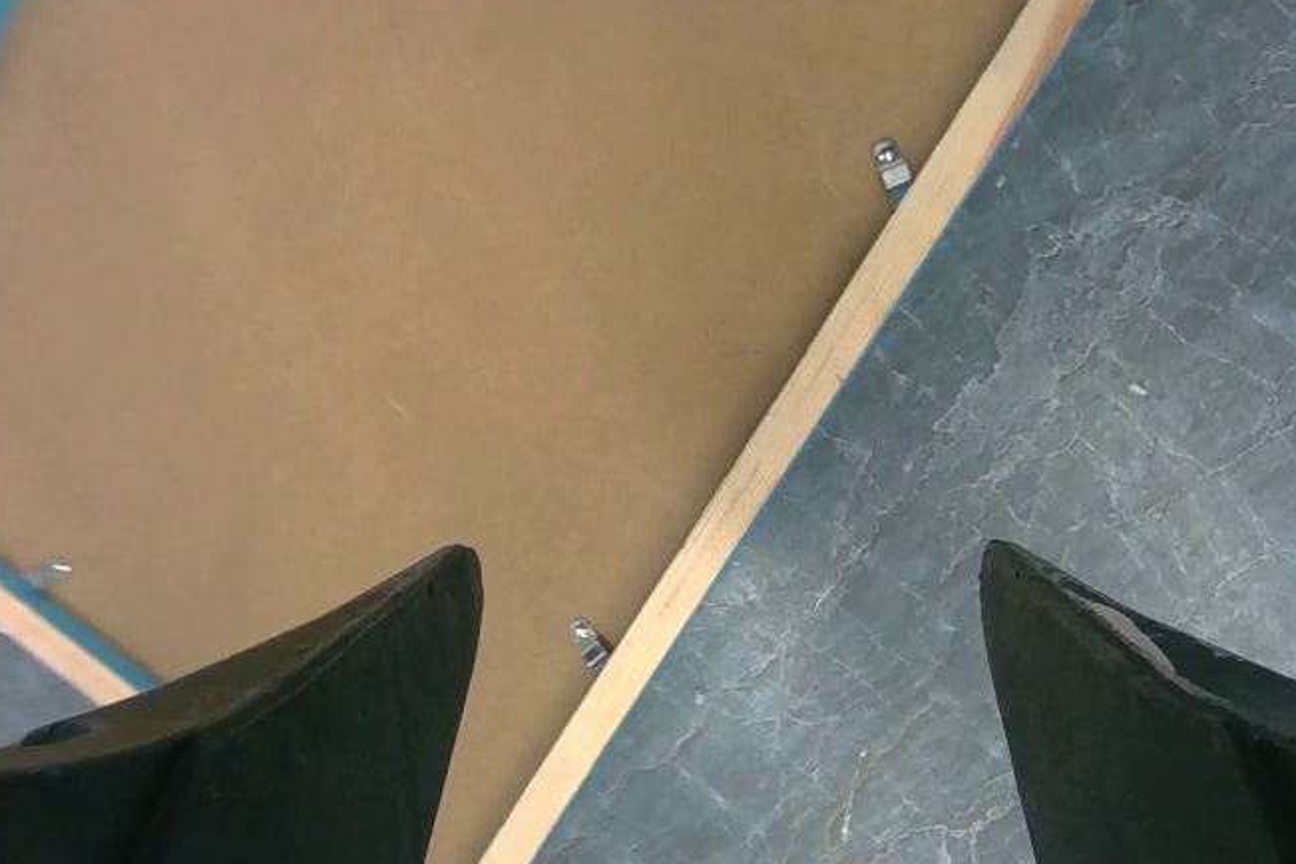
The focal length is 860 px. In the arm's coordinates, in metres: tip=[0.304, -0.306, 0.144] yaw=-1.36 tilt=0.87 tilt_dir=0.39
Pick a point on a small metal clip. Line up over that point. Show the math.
Small metal clip: pixel (592, 646)
Spot straight below the gripper: (812, 506)
Offset right in the image ≈ -0.075 m
Offset up in the image ≈ -0.047 m
Image right, in the arm's axes = (cos(yaw), sin(yaw)) = (cos(-1.36), sin(-1.36)) = (0.209, -0.978)
Image up, in the arm's axes = (-sin(yaw), cos(yaw)) = (0.978, 0.209)
Move = offset right * image right + offset up * image up = -0.075 * (0.209, -0.978) + (-0.047) * (0.978, 0.209) = (-0.062, 0.064) m
Goal = tip + move = (0.304, -0.306) + (-0.062, 0.064) = (0.242, -0.242) m
Length of the move = sqrt((-0.062)^2 + 0.064^2) = 0.089 m
Lined up before the move (within 0.02 m)? 0.089 >= 0.02, so no
